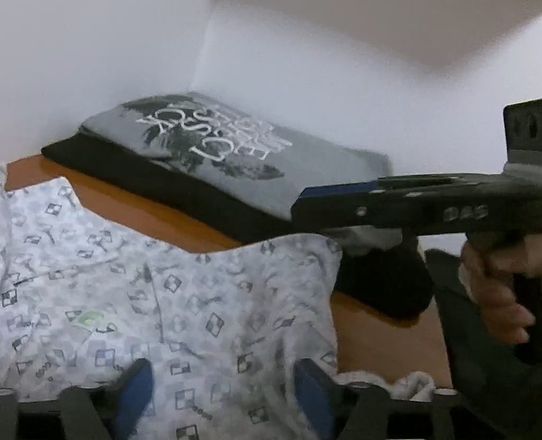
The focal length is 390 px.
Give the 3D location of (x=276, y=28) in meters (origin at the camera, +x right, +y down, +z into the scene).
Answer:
(0.016, -0.312, 0.592)

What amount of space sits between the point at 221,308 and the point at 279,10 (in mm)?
549

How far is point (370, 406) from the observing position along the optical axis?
0.09 m

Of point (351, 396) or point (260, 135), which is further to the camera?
point (260, 135)

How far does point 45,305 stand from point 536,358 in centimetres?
29.3

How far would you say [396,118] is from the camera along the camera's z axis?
604mm

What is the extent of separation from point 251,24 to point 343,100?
7.60 inches

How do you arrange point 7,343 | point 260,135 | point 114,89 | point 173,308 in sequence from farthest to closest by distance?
point 260,135
point 114,89
point 173,308
point 7,343

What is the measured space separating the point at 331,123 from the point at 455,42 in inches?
9.96

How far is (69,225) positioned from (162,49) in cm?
37.1

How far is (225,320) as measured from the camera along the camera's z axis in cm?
18.5

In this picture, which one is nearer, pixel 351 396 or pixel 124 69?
pixel 351 396

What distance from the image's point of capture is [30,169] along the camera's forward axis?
12.72 inches

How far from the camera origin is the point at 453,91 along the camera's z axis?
22.28 inches

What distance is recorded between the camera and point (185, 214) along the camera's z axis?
0.34 meters

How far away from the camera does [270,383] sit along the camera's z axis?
155mm

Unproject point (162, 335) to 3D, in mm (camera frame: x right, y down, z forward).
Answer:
(-49, 53, 172)

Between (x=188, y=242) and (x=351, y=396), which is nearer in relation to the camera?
(x=351, y=396)

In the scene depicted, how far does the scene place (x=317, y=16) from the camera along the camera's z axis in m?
0.57

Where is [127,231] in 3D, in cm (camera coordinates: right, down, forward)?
(-9.7, 0.7, 26.0)

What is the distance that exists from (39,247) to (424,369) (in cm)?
27.3

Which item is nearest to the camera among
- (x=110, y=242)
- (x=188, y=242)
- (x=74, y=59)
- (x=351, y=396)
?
(x=351, y=396)

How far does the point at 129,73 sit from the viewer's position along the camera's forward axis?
468 mm
